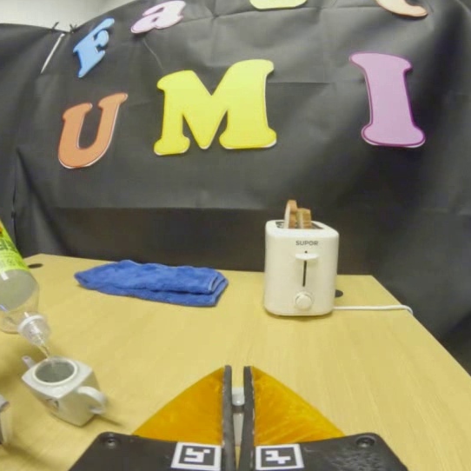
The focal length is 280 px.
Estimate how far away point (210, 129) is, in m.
0.684
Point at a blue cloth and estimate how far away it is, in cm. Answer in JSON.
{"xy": [188, 286], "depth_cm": 55.4}
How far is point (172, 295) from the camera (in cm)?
54.6
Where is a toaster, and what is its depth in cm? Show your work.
Pixel: (299, 255)
Opposite edges: (264, 267), (336, 269)
Apparent span = sqrt((336 - 264)^2 + (269 - 267)^2) = 72 px
Real span: about 12.3 cm
Distance = focal length * real span / apparent span = 280 * 12.3 / 72 = 47.8 cm
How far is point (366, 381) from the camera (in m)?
0.269
